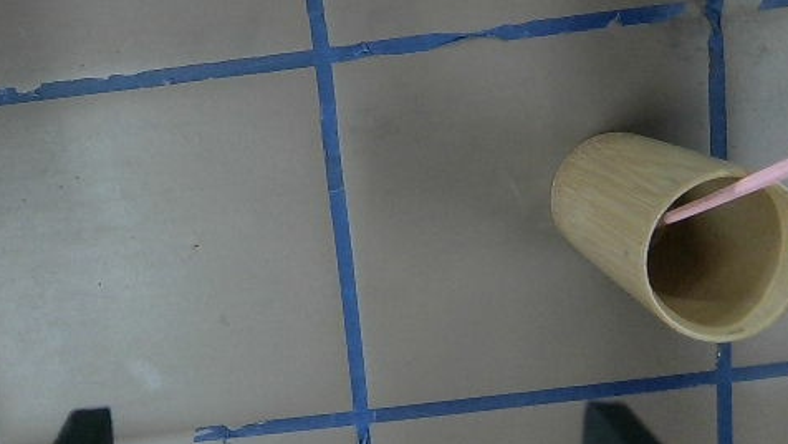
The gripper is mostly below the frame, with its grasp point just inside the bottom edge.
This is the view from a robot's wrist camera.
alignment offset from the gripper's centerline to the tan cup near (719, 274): right 0.216 meters / down 0.032 meters
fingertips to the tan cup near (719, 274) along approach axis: 0.242 meters
